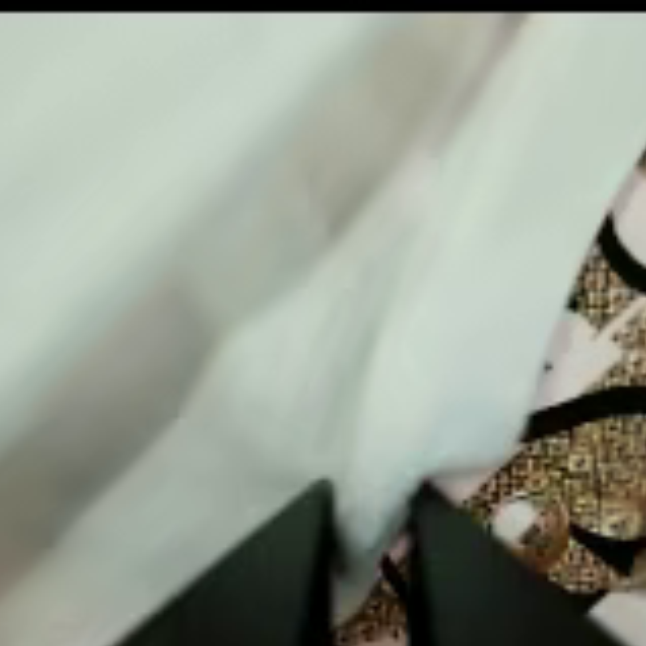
the surface at (233, 123) depth (from camera) ... 0.157 m
measured distance the surface at (574, 485) to the surface at (42, 164) ... 0.103 m
the surface at (574, 485) z distance from camera ... 0.164 m
